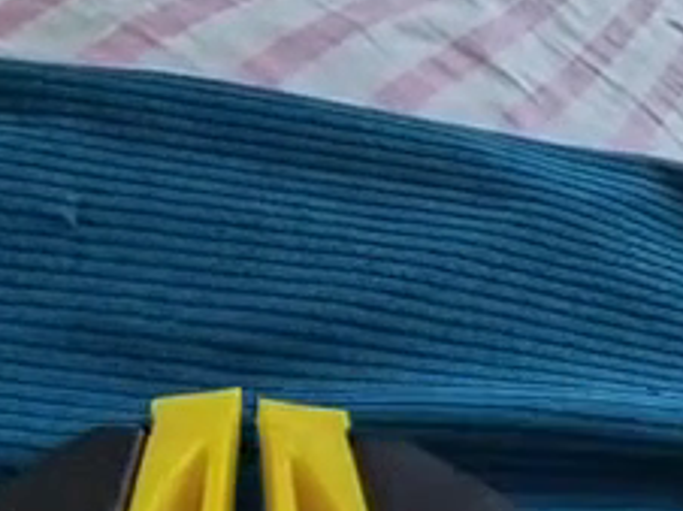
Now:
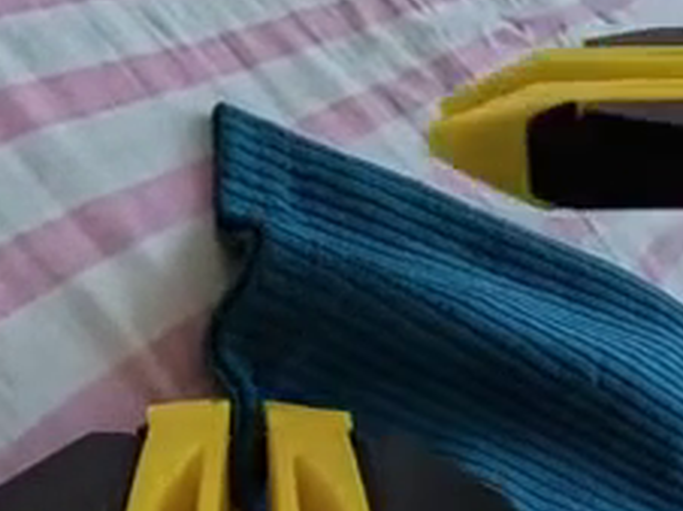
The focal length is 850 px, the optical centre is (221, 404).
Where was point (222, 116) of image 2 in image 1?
out of view
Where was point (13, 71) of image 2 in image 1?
out of view
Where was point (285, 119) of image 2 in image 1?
out of view
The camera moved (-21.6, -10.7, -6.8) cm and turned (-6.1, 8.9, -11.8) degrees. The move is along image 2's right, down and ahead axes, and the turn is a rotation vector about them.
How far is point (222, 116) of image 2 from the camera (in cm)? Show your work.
In image 1: out of view, so can't triangulate
Estimated depth ≈ 28.8 cm
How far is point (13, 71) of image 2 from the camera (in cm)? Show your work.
In image 1: out of view, so can't triangulate
Estimated depth ≈ 25.2 cm
